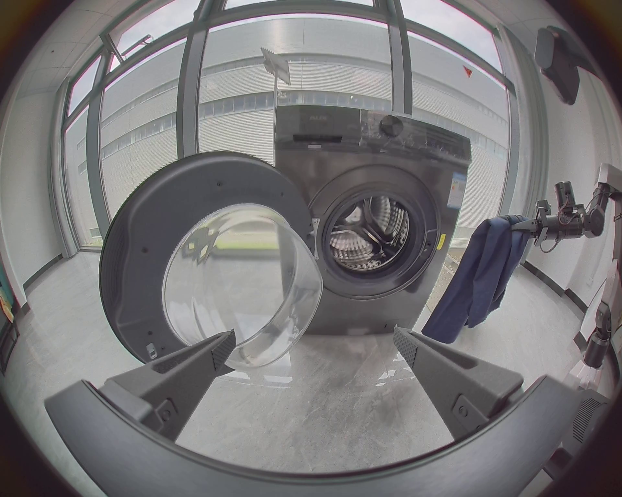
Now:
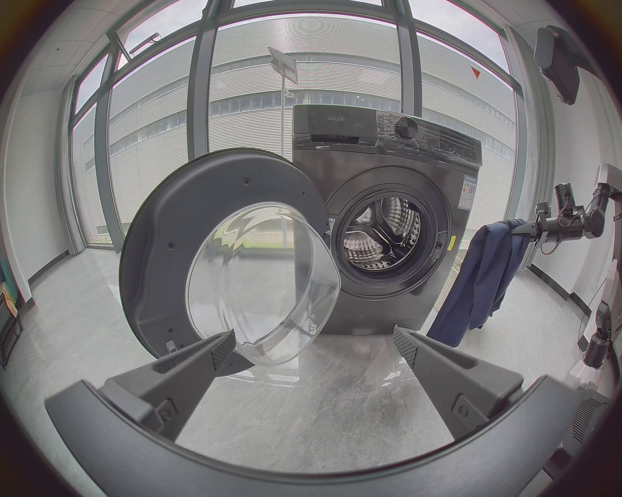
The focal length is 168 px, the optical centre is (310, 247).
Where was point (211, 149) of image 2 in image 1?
[200, 150]
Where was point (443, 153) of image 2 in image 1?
[430, 151]
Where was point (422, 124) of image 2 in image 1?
[408, 121]
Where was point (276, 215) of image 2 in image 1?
[254, 216]
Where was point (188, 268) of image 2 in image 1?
[164, 271]
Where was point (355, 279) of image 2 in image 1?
[343, 279]
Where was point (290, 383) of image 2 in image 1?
[281, 385]
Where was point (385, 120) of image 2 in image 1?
[369, 118]
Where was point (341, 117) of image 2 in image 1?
[324, 116]
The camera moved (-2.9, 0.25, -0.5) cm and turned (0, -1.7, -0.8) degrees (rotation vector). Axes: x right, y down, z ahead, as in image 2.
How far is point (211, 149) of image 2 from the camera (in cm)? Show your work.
Same point in image 1: (200, 150)
Lens distortion: too large to triangulate
Estimated depth ~ 104.2 cm
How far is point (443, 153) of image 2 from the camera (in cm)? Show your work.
Same point in image 1: (430, 151)
Lens distortion: too large to triangulate
Estimated depth ~ 35.4 cm
